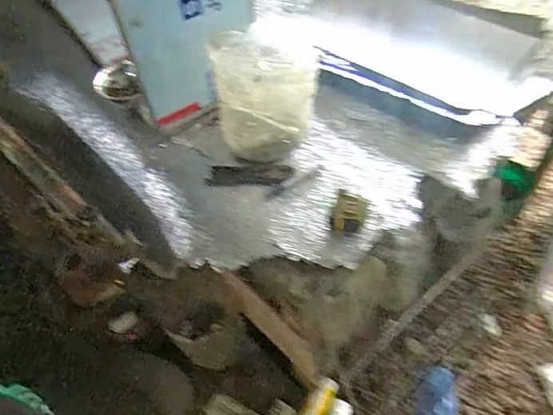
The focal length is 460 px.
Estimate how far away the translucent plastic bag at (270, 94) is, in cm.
86.2
